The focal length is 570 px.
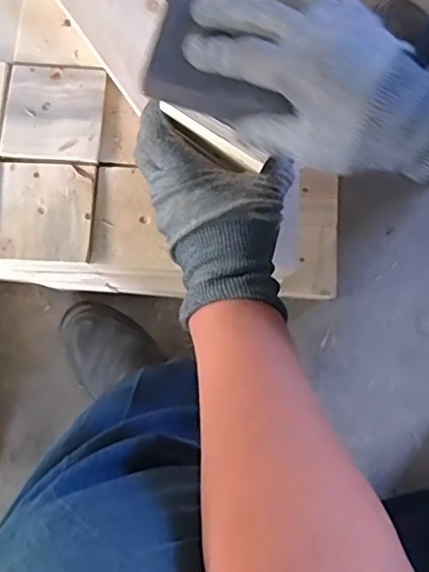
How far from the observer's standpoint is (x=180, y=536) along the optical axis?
1.064 feet

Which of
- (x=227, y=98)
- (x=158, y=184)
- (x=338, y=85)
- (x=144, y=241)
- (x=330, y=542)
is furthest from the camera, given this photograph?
(x=144, y=241)

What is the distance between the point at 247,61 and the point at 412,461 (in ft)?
2.056

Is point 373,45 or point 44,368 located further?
point 44,368

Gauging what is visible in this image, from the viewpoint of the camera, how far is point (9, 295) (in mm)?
795

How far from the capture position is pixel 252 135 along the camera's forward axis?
38.3cm

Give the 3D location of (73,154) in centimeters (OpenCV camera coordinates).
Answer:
(-12.9, -12.0, 50.1)

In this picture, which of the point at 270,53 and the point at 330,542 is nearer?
the point at 330,542

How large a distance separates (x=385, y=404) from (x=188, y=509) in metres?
0.512

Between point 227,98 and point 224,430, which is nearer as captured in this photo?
point 224,430

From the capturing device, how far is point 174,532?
32.4 centimetres

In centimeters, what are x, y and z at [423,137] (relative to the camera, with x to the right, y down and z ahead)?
(12.0, -8.6, 32.3)

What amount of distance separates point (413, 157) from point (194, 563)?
0.812 feet

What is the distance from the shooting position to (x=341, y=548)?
28.2 centimetres

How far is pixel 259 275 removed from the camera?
39.7 centimetres

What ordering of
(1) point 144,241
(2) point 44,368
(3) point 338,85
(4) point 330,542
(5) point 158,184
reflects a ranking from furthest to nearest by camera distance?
(2) point 44,368
(1) point 144,241
(5) point 158,184
(3) point 338,85
(4) point 330,542

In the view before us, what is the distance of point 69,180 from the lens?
50.1 cm

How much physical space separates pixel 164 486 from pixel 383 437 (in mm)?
504

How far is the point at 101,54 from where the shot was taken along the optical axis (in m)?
0.501

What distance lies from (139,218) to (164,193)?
0.087 m

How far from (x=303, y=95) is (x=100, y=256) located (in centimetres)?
24.6

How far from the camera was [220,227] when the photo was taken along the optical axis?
41.0cm

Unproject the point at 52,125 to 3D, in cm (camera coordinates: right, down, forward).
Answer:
(-15.0, -14.9, 50.4)
